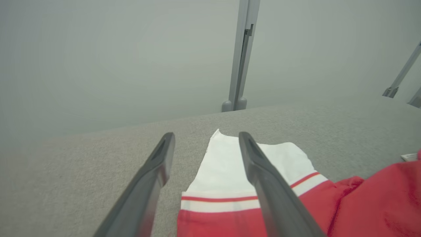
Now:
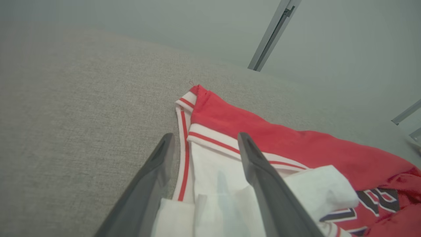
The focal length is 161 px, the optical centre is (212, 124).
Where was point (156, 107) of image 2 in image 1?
out of view
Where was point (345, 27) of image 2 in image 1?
[311, 22]
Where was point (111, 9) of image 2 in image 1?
[68, 96]
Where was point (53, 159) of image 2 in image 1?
out of view
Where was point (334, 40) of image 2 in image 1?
[305, 38]
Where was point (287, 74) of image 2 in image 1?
[271, 86]
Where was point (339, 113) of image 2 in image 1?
[353, 132]
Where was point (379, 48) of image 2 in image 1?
[352, 28]
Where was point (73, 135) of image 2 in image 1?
out of view
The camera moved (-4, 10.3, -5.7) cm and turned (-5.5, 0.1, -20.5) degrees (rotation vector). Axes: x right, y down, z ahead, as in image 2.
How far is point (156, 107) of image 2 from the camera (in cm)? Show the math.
In image 1: out of view, so can't triangulate
Depth by eye ~ 17.9 cm
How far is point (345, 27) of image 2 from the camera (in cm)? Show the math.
In image 1: (311, 22)
Lens distortion: too large to triangulate
Depth by eye ~ 60.0 cm
